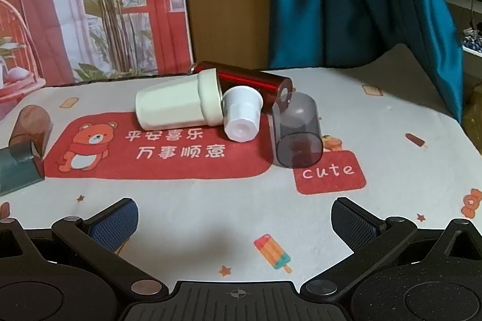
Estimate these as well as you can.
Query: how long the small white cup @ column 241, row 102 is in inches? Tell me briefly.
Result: 3.3 in.
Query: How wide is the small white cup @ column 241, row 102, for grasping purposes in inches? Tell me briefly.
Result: 2.1 in or so.
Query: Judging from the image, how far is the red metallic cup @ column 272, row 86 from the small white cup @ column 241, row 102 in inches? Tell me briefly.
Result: Looks like 2.5 in.
